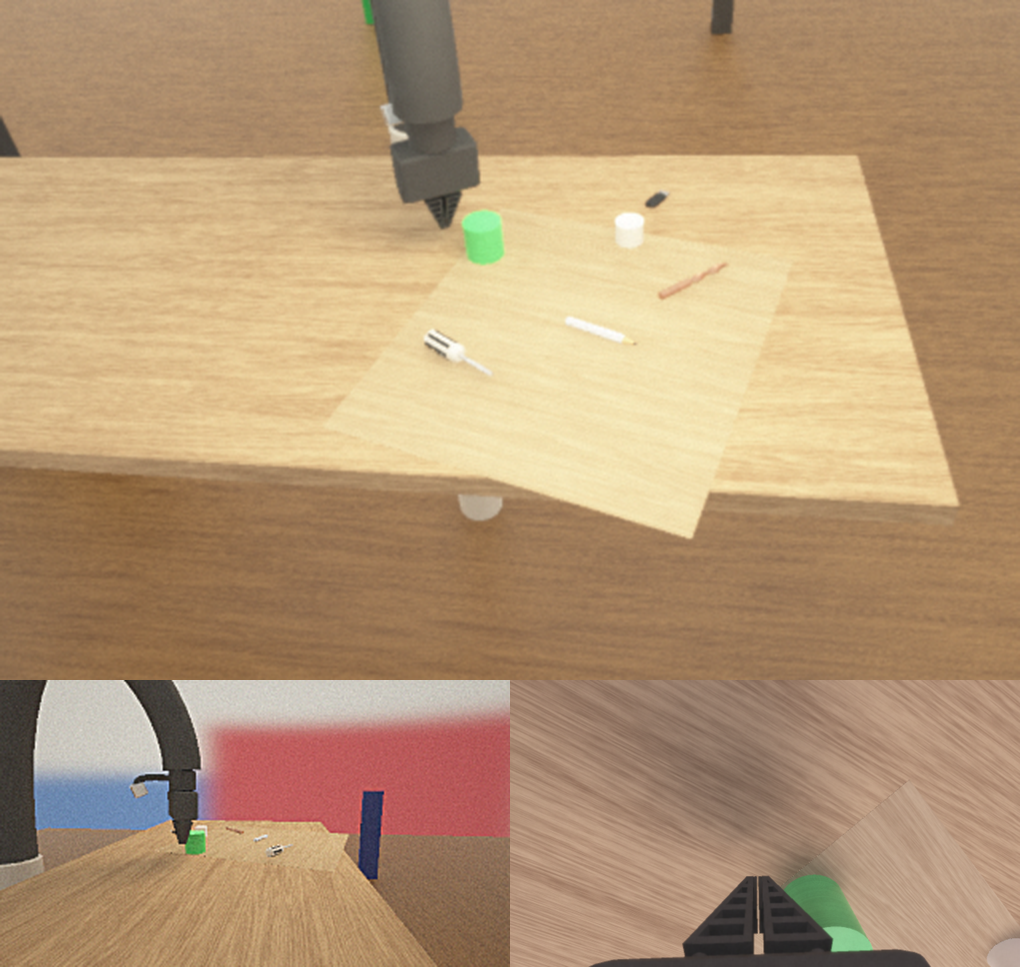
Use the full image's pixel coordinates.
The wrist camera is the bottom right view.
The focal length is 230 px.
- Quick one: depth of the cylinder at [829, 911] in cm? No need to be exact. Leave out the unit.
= 13
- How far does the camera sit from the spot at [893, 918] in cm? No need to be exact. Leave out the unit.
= 18
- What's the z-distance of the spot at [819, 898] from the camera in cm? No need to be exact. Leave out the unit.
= 14
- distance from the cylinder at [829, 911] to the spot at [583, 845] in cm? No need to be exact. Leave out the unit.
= 16
